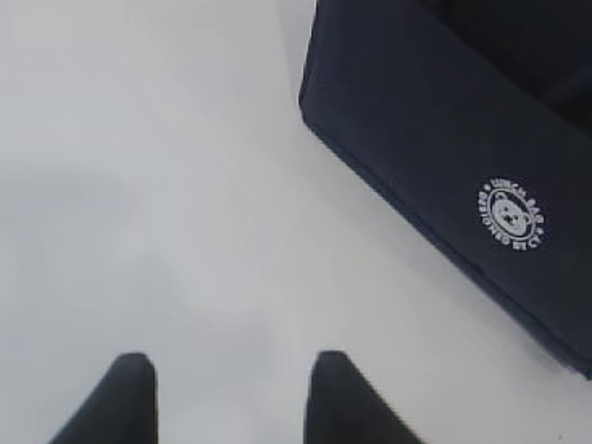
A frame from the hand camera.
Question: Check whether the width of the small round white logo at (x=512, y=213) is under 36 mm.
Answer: Yes

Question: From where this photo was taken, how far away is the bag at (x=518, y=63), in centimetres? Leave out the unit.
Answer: 22.7

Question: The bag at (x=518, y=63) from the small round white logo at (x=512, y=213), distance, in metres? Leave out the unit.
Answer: 0.047

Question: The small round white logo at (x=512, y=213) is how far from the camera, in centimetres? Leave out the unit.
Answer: 24.7

